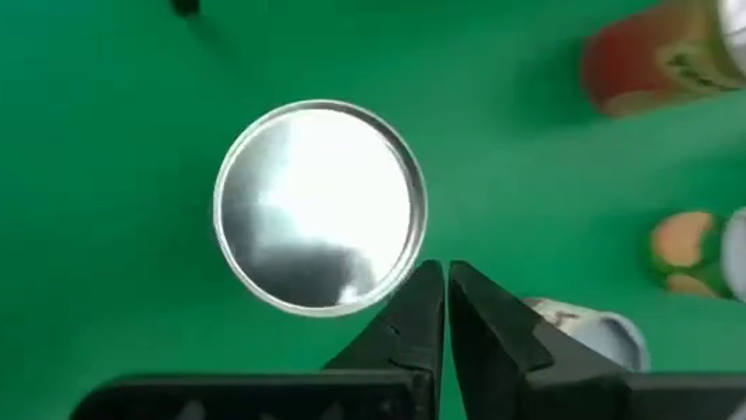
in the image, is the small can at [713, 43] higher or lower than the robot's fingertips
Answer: In the image, the small can at [713, 43] appears higher than the robot's fingertips.
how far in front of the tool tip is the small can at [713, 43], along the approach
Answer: Around 0.143 m forward.
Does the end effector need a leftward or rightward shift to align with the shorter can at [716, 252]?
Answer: It's right for the shorter can at [716, 252].
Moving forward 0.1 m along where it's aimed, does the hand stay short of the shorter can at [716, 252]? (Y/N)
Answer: Y
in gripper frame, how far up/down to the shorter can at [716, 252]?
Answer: The gripper should go 0.076 m down.
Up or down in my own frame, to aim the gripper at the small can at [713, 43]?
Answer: Move the gripper up.
